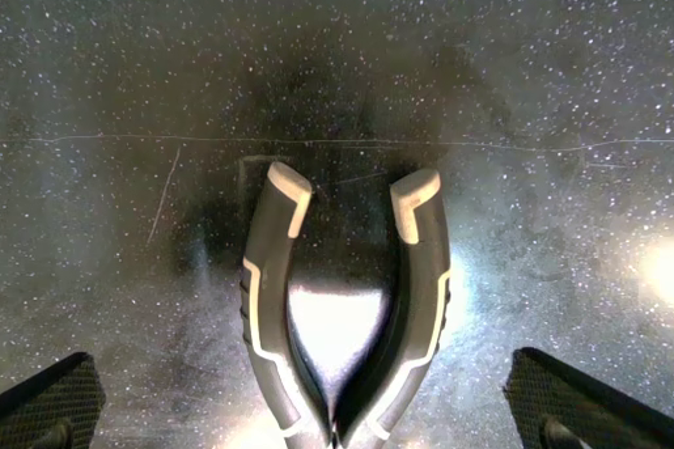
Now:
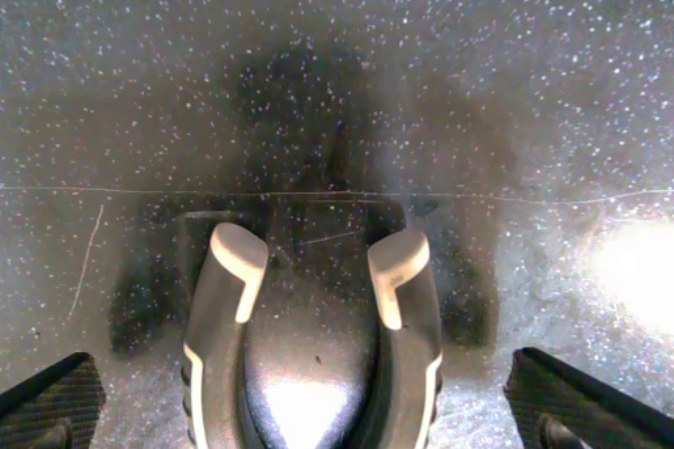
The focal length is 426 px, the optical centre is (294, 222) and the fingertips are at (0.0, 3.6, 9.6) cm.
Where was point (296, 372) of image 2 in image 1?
[330, 292]
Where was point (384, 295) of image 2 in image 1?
[404, 216]
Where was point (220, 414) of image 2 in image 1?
[272, 315]
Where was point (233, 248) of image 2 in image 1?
[287, 176]
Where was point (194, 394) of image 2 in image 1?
[251, 299]
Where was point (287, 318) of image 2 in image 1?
[323, 247]
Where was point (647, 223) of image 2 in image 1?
[619, 167]
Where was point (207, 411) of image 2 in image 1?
[262, 313]
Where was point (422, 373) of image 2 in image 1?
[435, 280]
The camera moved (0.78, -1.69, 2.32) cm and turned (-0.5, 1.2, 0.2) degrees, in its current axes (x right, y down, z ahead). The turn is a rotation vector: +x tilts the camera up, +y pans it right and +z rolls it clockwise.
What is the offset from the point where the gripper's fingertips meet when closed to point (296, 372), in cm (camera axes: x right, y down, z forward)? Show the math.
Match in image 1: (330, 292)
Lens distortion: small
Corrected for the turn = (330, 292) rotated by (0.5, -1.2, -0.2) degrees = (321, 288)
Shift in y = 288 - 372 = -84 px
Pixels from centre = 288 - 222 = 66 px
Depth = (focal length · move down - pixels from centre · move ahead) / shift = (426 · (-1.69) - 66 · 2.32) / (-84) = (-719.94 - 153.12) / (-84) = -873.06 / (-84) = 10.4 cm
Right of the camera = (x - centre x) · depth / focal length = (296 - 294) · 10.4 / 426 = 0.0 cm
Down from the camera = (y - centre y) · depth / focal length = (372 - 222) · 10.4 / 426 = 3.7 cm
Offset = (right, down, depth) - fingertips = (0.0, 3.7, 10.4) - (0.0, 3.6, 9.6) = (0.0, 0.1, 0.8) cm
Between the fingers? maybe
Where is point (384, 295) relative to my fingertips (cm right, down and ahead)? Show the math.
Match in image 1: (404, 216)
Lens distortion: small
Corrected for the turn = (404, 216) rotated by (0.5, -1.2, -0.2) degrees = (395, 212)
Shift in y = 212 - 295 = -83 px
Pixels from centre = 212 - 222 = -10 px
Depth = (focal length · move down - pixels from centre · move ahead) / shift = (426 · (-1.69) - (-10) · 2.32) / (-83) = (-719.94 - (-23.2)) / (-83) = -696.74 / (-83) = 8.4 cm
Right of the camera = (x - centre x) · depth / focal length = (384 - 294) · 8.4 / 426 = 1.8 cm
Down from the camera = (y - centre y) · depth / focal length = (295 - 222) · 8.4 / 426 = 1.4 cm
Offset = (right, down, depth) - fingertips = (1.8, 1.4, 8.4) - (0.0, 3.6, 9.6) = (1.8, -2.2, -1.2) cm
Between the fingers? no
